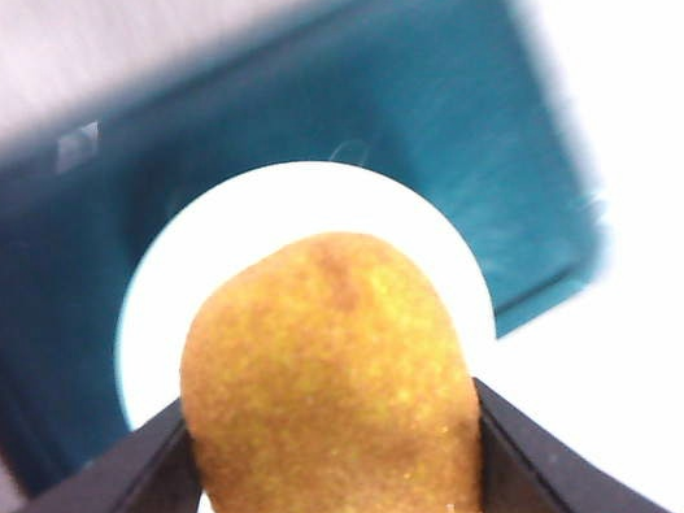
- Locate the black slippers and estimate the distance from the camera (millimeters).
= can't see any black slippers
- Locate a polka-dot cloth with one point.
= no polka-dot cloth visible
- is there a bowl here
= yes
